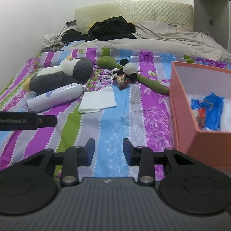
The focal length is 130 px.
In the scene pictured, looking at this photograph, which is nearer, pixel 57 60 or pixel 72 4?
pixel 57 60

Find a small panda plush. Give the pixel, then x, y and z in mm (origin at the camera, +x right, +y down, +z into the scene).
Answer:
(126, 69), at (46, -179, 493)

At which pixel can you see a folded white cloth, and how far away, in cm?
[97, 102], 43.6 cm

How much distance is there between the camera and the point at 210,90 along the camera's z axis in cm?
38.8

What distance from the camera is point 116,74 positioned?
0.52 m

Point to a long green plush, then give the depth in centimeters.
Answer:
(152, 83), 46.7 centimeters

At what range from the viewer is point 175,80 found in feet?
1.04

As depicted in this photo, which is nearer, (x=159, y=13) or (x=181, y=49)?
(x=181, y=49)

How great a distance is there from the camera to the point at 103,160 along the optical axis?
0.27 meters

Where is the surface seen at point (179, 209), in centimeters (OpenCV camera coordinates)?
(2.7, 3.9, 3.9)

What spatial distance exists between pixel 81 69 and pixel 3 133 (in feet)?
1.34

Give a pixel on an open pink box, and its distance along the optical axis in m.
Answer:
(213, 147), 0.153 m

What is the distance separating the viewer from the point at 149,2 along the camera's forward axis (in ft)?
4.38

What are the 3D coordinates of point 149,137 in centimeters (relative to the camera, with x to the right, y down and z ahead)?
(8.1, 5.3, 30.6)

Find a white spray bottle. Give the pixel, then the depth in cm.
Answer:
[56,97], 44.1 cm

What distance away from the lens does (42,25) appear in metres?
1.43

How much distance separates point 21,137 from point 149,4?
2120 mm

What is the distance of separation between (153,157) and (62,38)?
2.11 meters

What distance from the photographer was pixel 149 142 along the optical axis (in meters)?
0.29

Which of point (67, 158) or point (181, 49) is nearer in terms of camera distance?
point (67, 158)

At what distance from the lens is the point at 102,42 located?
75.1cm

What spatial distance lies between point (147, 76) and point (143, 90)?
11.0 centimetres
